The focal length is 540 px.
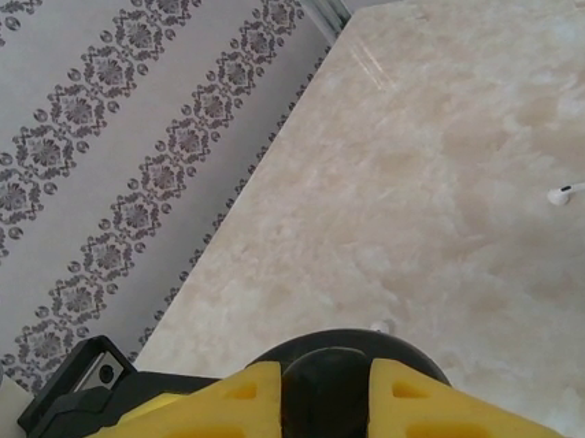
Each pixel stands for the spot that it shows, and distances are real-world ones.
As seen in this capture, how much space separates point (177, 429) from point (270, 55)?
2.499ft

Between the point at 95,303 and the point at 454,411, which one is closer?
the point at 454,411

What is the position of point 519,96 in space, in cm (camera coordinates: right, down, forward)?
(21.6, -11.6, 49.5)

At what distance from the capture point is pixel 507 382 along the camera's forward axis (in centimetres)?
36.5

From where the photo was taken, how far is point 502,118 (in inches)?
19.47

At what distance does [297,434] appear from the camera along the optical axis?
9.1 centimetres

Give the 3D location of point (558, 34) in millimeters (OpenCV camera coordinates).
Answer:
(262, -182, 506)

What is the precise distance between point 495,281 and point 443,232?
7.2 centimetres

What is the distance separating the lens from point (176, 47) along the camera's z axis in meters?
0.69

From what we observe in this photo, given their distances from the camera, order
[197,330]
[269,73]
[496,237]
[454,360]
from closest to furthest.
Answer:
[454,360], [496,237], [197,330], [269,73]

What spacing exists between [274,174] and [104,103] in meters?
0.22

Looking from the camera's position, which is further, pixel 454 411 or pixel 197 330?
pixel 197 330

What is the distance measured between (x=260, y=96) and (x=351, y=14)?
203 mm

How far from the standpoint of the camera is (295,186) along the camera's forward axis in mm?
638

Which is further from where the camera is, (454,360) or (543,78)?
(543,78)

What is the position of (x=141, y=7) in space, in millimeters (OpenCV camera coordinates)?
(-184, -259, 654)

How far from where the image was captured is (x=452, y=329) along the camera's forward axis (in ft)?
1.35

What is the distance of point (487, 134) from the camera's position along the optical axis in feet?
1.62

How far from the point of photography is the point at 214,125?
2.442 ft

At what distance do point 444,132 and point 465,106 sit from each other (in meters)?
0.04

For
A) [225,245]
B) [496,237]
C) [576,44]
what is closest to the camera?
[496,237]

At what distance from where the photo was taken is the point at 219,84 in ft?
2.43

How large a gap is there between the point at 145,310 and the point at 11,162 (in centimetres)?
24.6
